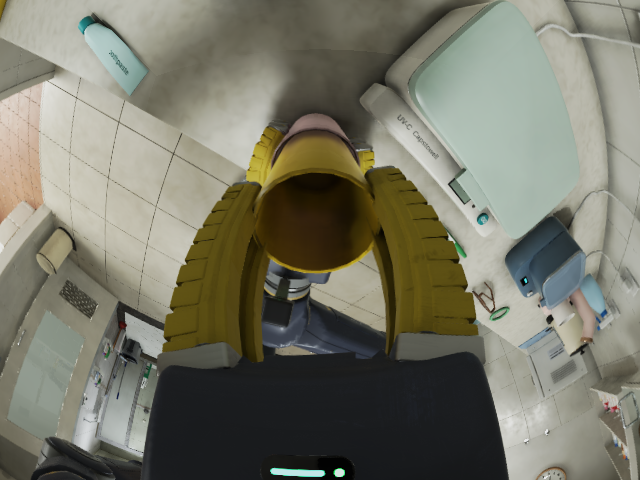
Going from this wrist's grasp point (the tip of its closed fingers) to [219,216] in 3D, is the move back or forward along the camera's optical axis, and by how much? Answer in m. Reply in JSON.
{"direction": "back", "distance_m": 0.036}

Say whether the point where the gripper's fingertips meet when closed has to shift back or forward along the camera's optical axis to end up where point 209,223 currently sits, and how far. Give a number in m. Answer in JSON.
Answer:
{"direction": "back", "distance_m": 0.039}

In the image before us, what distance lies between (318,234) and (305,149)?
65 mm

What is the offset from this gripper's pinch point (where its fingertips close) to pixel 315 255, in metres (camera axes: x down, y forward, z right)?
(0.029, 0.016, -0.001)

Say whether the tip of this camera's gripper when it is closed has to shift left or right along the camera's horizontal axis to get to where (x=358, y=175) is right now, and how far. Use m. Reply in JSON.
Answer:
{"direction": "right", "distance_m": 0.022}

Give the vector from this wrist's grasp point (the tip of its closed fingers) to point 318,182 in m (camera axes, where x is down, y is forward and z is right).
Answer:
(-0.033, 0.068, 0.001)

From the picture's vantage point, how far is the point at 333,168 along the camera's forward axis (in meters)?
0.11

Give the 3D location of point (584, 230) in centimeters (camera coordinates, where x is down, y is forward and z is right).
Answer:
(-2.5, 36.0, 69.0)

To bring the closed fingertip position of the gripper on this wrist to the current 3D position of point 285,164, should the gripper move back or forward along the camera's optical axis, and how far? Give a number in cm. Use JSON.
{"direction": "back", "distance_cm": 2.3}

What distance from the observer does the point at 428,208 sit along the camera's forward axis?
9.7cm

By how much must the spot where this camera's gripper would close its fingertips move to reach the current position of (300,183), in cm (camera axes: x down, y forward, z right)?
(-3.2, 6.8, -1.5)

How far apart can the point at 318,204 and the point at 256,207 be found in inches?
3.49

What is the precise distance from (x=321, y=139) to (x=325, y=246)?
0.07 metres

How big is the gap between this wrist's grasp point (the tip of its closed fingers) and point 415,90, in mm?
119

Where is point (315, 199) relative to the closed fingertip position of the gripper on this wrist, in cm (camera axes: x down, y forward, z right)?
(-1.6, 6.1, -0.2)

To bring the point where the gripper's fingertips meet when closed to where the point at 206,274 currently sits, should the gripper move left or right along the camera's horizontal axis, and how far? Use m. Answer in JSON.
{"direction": "left", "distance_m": 0.040}

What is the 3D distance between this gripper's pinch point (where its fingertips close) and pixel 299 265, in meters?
0.04

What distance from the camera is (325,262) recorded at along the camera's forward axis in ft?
0.51

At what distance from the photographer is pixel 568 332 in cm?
55.3

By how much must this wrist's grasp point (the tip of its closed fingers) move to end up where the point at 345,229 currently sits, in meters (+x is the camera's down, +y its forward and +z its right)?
(0.012, 0.023, 0.020)
